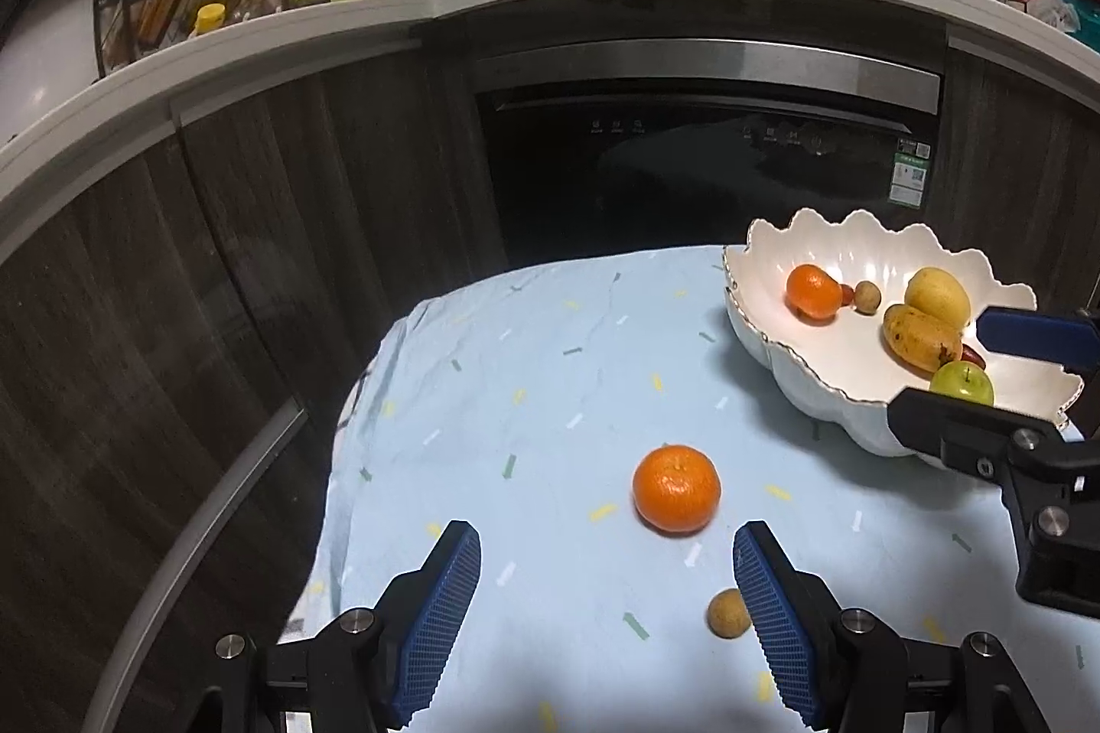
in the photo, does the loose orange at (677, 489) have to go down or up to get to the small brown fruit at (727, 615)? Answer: down
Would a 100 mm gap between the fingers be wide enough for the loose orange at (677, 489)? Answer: yes
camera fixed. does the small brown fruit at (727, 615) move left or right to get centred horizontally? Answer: left
